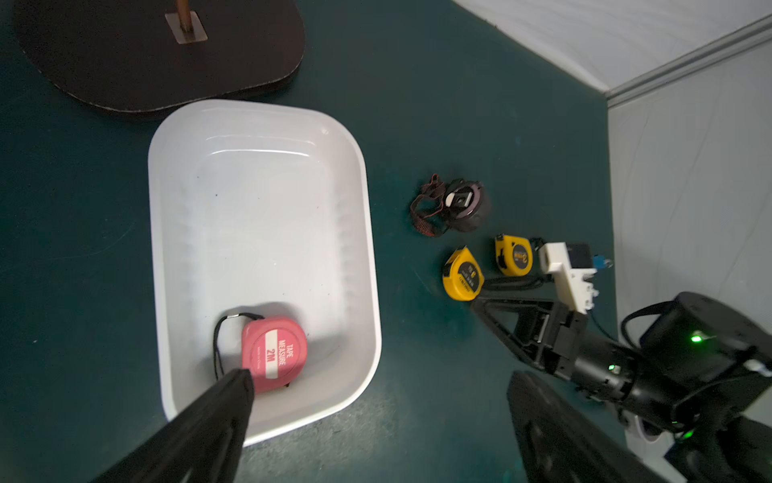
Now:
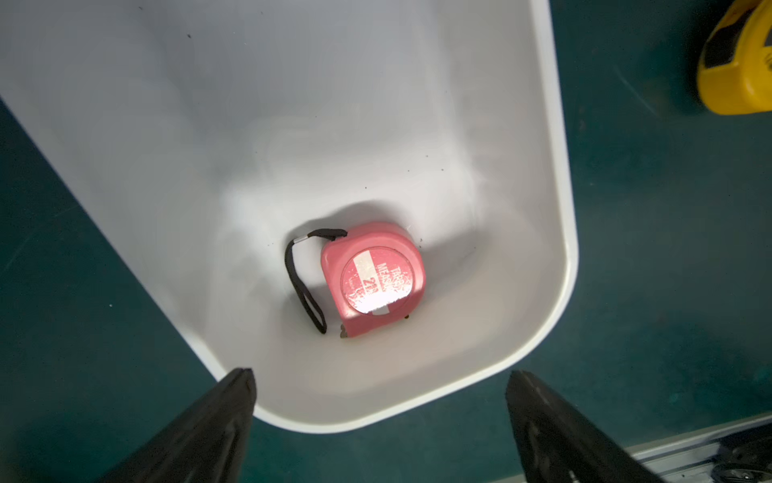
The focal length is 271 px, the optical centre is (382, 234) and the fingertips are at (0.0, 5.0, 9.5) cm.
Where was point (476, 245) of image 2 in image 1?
[339, 345]
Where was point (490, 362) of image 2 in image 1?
[324, 408]
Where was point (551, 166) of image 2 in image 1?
[372, 299]
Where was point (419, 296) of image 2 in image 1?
[298, 369]
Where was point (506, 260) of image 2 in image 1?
[353, 354]
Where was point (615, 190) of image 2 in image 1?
[414, 327]
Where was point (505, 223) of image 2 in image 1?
[355, 330]
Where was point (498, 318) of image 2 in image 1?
[337, 388]
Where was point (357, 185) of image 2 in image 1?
[278, 290]
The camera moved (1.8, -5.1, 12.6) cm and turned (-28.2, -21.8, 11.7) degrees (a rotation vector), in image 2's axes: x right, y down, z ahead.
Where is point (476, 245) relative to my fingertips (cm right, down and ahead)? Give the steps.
In image 1: (339, 345)
Lens distortion: small, but non-square pixels can throw off triangulation
Depth: about 17.1 cm
Right of the camera = (x - centre x) * depth / focal length = (476 - 382) * 17.1 / 271 = 5.9 cm
Down from the camera = (y - centre y) * depth / focal length = (245 - 234) * 17.1 / 271 = 0.7 cm
From the fingertips = (right, down, depth) - fingertips = (5.9, 0.7, 17.1) - (0.0, 5.0, 9.5) = (5.9, -4.3, 7.6) cm
Would the fingertips close on that exact spot? no
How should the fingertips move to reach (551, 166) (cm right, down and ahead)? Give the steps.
In image 1: (372, 299)
Lens distortion: small
Without the rotation = (372, 299) rotated by (28.2, 21.8, -11.7) degrees = (481, 151)
Shift in x = 481 - 551 = -70 px
Pixels from centre = 481 - 382 = 99 px
Depth = (focal length * move right - pixels from centre * move ahead) / shift = (271 * 1.8 - 99 * 12.6) / (-70) = (487.8 - 1247.4) / (-70) = -759.6 / (-70) = 10.9 cm
Right of the camera = (x - centre x) * depth / focal length = (551 - 382) * 10.9 / 271 = 6.8 cm
Down from the camera = (y - centre y) * depth / focal length = (166 - 234) * 10.9 / 271 = -2.7 cm
From the fingertips = (right, down, depth) - fingertips = (6.8, -2.7, 10.9) - (0.0, 5.0, 9.5) = (6.8, -7.7, 1.4) cm
Would the fingertips close on that exact spot? no
